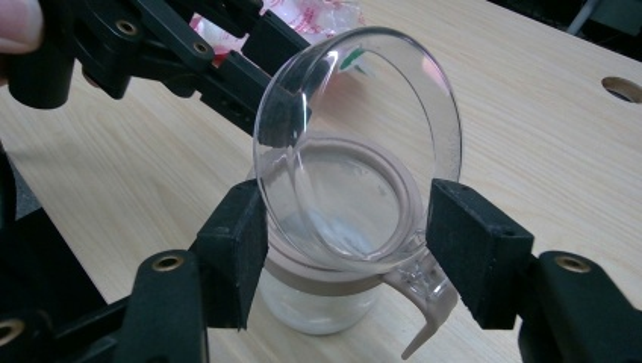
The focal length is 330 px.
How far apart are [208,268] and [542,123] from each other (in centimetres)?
37.2

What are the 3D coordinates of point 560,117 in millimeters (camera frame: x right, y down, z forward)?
(250, -67, 340)

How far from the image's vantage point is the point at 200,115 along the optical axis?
0.30m

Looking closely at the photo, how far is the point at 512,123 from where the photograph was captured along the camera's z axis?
32.8cm

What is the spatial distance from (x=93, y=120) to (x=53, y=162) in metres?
0.05

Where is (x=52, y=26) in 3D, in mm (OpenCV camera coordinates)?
(-107, -62, 131)

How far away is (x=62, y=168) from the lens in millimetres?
256

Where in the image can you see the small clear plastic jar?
(326, 291)

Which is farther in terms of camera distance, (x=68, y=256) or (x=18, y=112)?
(x=18, y=112)

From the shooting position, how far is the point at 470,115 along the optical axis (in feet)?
1.08

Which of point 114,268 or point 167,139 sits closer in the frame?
point 114,268

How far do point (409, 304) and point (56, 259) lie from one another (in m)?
0.28

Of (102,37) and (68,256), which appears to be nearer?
(102,37)

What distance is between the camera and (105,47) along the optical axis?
0.12 meters

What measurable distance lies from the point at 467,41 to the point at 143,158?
1.314ft

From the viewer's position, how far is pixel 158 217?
0.24 m

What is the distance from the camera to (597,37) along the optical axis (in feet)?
4.78

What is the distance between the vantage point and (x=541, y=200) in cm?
27.2
